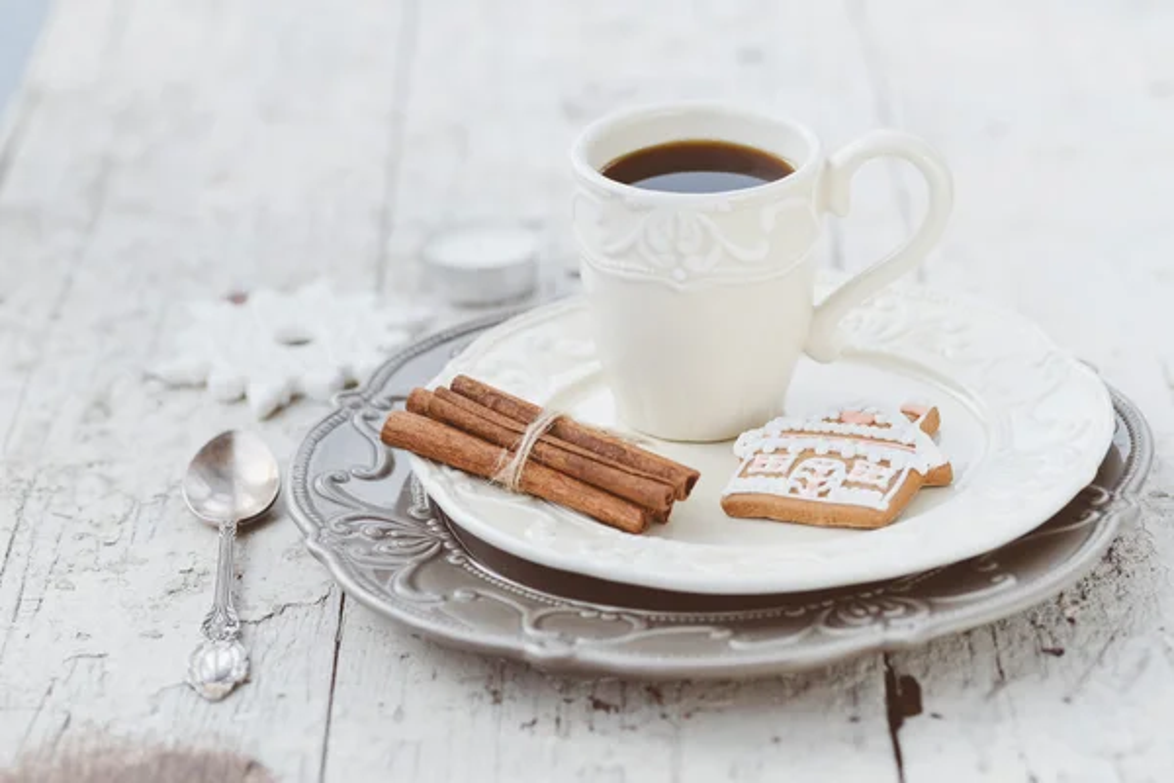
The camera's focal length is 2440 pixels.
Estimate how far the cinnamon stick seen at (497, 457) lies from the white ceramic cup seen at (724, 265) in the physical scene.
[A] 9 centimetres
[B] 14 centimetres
[A]
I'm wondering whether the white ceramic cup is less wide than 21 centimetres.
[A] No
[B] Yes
[B]
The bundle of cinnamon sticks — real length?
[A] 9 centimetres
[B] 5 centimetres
[A]
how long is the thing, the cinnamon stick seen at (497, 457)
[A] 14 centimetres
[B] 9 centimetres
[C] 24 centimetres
[B]
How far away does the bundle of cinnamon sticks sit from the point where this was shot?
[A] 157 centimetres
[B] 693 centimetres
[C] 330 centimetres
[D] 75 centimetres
[D]
